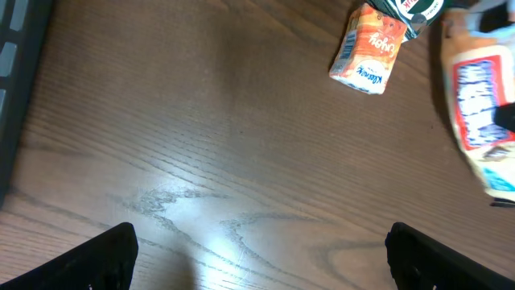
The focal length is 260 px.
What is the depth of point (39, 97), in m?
0.24
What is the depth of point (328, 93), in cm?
28.3
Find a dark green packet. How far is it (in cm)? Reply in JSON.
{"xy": [417, 12], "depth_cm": 25.1}
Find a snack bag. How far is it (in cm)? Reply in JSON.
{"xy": [362, 68], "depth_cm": 24.8}
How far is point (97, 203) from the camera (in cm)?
26.4
